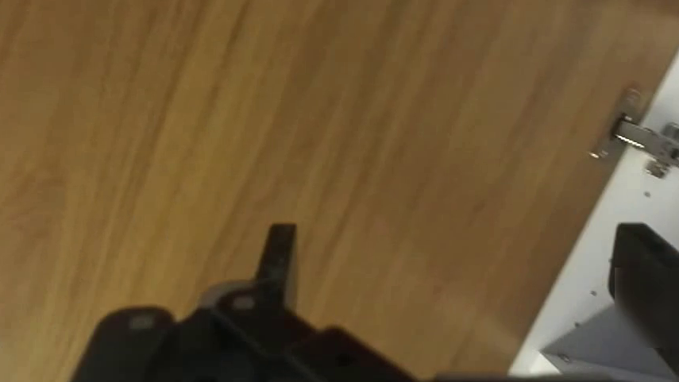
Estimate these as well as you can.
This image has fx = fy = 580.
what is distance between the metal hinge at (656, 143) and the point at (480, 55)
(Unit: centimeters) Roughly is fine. About 21 cm.
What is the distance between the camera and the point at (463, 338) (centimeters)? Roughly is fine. About 43 cm.
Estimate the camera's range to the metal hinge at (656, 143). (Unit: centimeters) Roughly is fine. About 45 cm.
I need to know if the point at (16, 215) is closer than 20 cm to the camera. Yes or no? No.
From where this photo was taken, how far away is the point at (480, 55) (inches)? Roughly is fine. About 13 in.
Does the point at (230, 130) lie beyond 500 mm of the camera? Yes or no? No.
